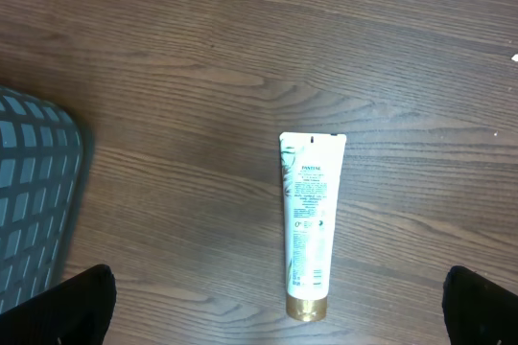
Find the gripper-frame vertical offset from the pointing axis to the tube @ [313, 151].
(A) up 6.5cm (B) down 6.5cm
(B) down 6.5cm
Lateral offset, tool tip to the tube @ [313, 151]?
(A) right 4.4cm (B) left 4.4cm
(A) right 4.4cm
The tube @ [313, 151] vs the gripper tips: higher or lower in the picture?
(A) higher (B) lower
(A) higher
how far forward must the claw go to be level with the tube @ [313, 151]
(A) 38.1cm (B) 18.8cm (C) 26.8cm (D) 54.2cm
(C) 26.8cm
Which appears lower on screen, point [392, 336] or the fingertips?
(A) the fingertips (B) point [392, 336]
(B) point [392, 336]
